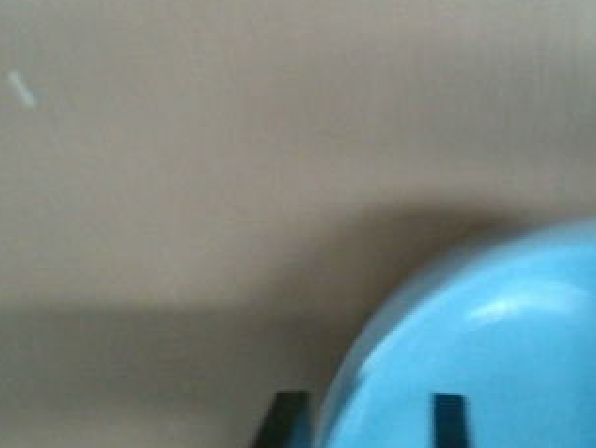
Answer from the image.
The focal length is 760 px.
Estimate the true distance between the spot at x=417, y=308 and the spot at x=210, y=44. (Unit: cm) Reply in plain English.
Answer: From the spot at x=417, y=308 to the spot at x=210, y=44 it is 8 cm.
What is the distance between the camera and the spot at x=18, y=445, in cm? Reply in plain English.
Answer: From the lens, the spot at x=18, y=445 is about 22 cm away.
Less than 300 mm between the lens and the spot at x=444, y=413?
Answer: Yes.
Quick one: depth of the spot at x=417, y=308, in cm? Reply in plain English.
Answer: In this image, the depth of the spot at x=417, y=308 is roughly 16 cm.
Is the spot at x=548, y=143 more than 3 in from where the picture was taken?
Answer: Yes.
